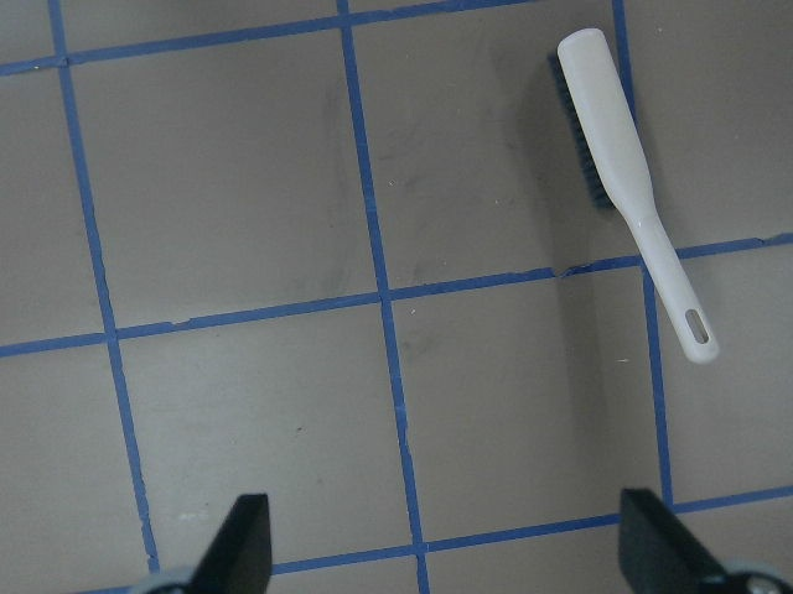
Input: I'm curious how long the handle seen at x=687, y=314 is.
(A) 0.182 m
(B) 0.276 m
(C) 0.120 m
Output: (C) 0.120 m
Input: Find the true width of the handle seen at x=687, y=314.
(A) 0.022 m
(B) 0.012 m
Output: (A) 0.022 m
